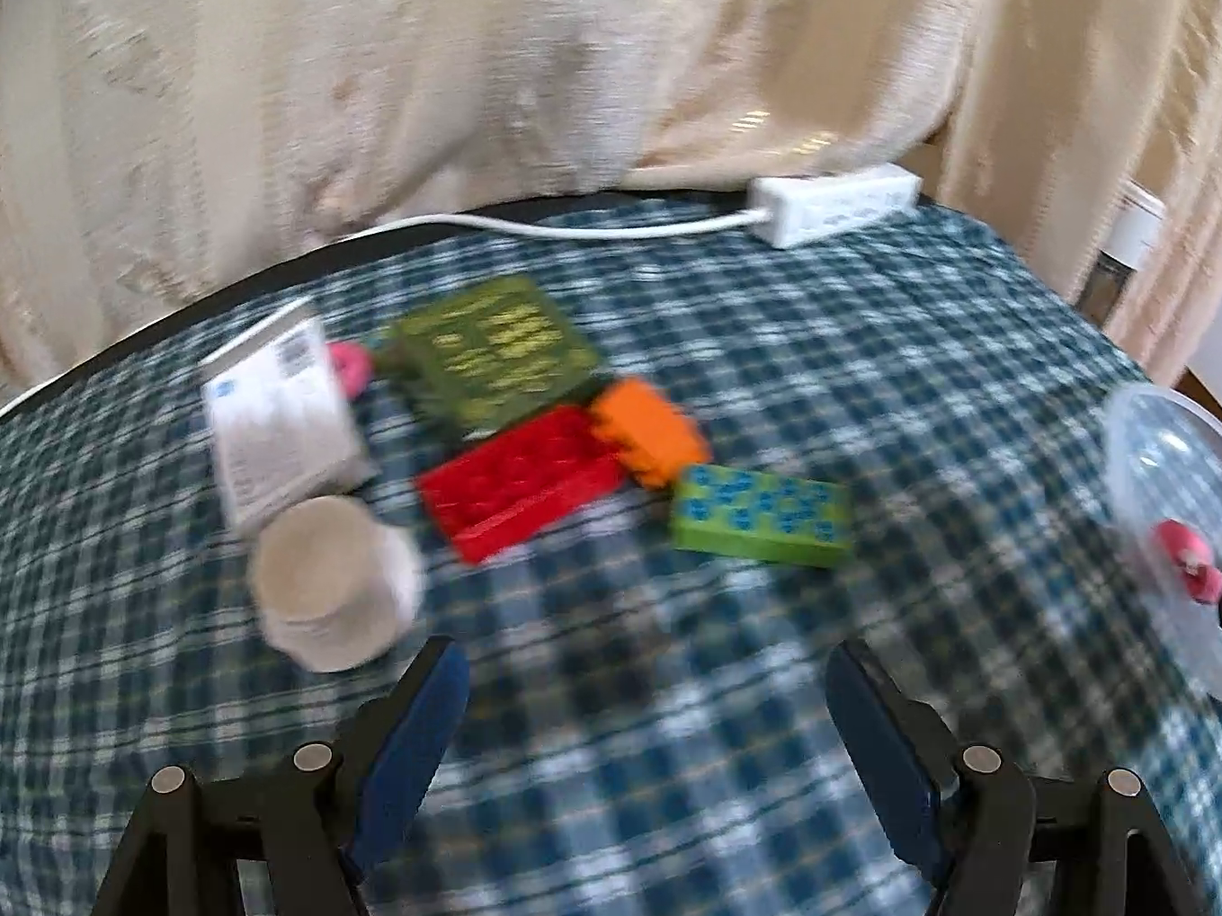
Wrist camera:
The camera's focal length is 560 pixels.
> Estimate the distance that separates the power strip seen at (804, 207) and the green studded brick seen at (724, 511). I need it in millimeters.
I'd say 256 mm.
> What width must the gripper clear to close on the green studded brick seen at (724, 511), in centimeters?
It's about 3.2 cm across.
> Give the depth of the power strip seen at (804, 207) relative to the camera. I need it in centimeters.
It's 32.7 cm away.
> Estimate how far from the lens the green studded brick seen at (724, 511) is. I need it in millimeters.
Estimated at 190 mm.
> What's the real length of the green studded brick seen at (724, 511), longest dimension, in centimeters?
It measures roughly 6.4 cm.
